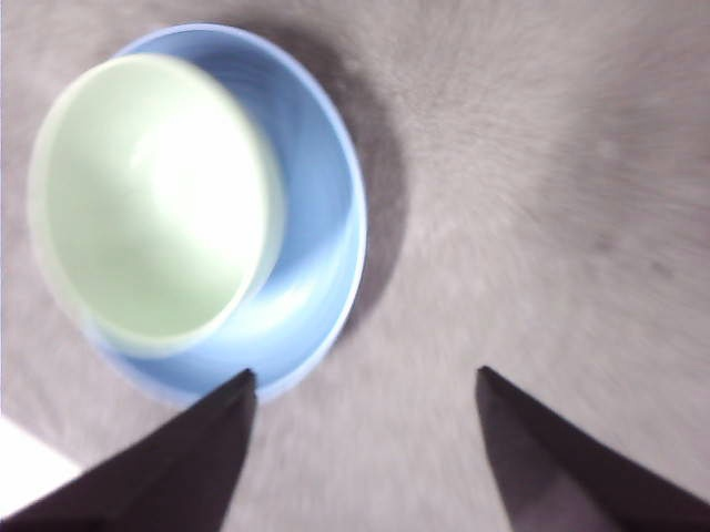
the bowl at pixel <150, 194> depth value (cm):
28.0
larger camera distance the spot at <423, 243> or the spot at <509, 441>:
spot at <423, 243>
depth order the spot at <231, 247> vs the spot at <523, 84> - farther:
spot at <231, 247>
